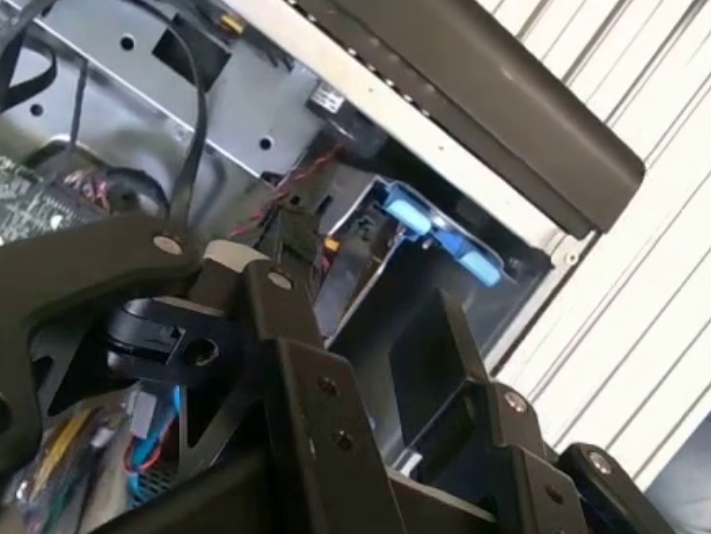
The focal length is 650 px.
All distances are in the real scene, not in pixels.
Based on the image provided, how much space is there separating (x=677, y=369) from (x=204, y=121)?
383mm

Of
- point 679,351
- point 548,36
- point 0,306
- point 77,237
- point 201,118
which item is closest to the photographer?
point 0,306

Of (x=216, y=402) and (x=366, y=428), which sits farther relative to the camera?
(x=216, y=402)

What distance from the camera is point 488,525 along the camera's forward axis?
91mm

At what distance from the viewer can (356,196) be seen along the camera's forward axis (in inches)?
8.56

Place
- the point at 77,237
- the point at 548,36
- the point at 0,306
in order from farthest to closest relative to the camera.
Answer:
1. the point at 548,36
2. the point at 77,237
3. the point at 0,306

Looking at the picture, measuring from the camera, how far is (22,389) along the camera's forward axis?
6.7cm

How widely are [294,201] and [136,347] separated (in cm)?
17.7

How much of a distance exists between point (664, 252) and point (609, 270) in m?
0.04

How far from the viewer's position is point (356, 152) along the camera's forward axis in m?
0.24

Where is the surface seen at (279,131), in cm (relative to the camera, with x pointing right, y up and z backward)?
(-3.0, 5.3, -25.7)

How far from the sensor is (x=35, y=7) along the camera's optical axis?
219mm

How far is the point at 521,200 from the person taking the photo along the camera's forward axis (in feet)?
0.69

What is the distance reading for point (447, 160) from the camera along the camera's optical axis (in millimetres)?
202

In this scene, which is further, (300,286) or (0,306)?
(300,286)

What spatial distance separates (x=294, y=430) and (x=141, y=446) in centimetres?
21.0

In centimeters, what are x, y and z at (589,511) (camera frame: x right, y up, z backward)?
(3.9, -4.1, -10.6)

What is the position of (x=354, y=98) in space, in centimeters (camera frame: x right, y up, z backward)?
(0.0, 4.8, -19.0)

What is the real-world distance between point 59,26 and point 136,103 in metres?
0.10

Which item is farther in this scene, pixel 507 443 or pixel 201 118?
pixel 201 118

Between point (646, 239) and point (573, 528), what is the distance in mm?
381

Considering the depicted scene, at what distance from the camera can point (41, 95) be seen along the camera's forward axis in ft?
1.03

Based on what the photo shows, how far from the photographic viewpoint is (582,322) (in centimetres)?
43.2
